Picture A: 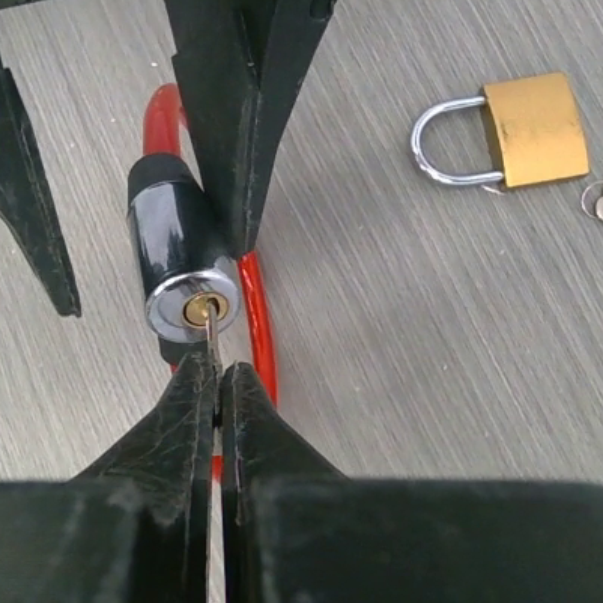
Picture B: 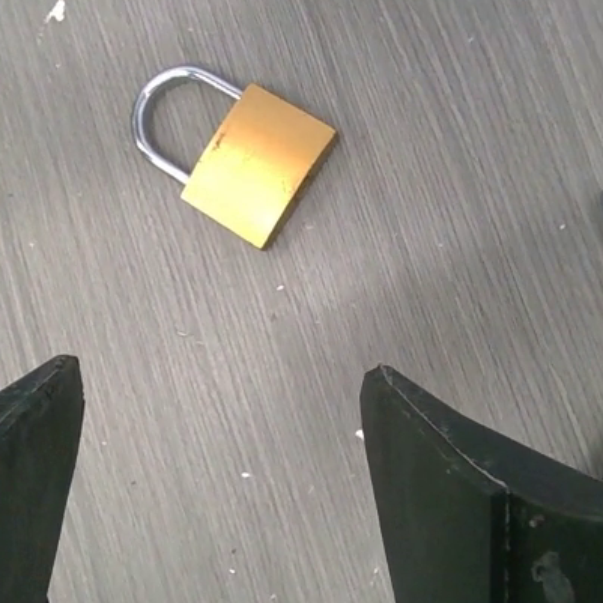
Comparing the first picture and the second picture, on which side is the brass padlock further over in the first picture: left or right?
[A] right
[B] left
A
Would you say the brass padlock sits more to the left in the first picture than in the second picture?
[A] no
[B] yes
A
